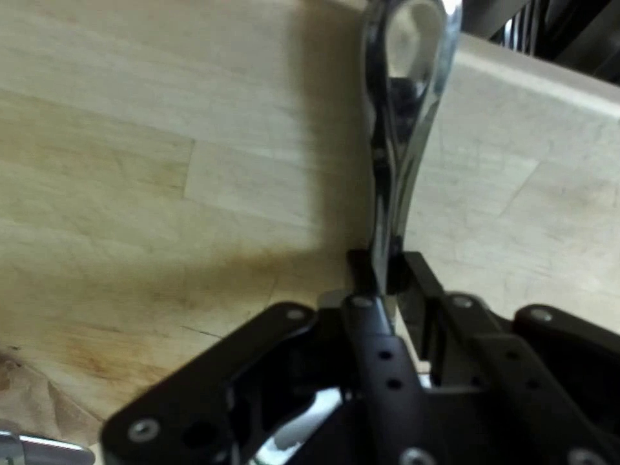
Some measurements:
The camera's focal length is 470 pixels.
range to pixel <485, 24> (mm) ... 227
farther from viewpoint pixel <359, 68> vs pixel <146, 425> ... pixel <359, 68>
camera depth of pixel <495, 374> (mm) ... 92
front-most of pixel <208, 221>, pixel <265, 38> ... pixel <265, 38>
